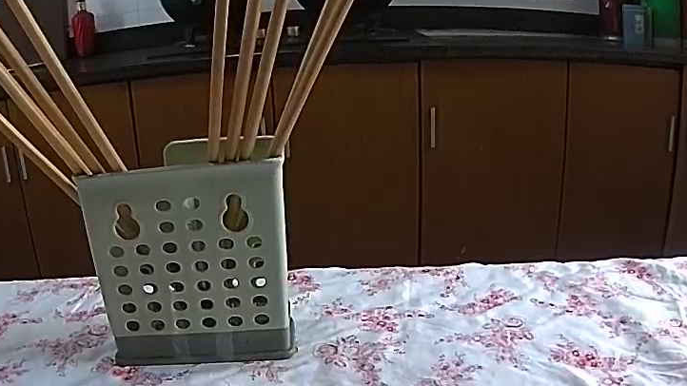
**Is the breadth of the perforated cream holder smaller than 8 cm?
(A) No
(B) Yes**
A

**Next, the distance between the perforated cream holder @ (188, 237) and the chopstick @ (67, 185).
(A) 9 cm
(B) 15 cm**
A

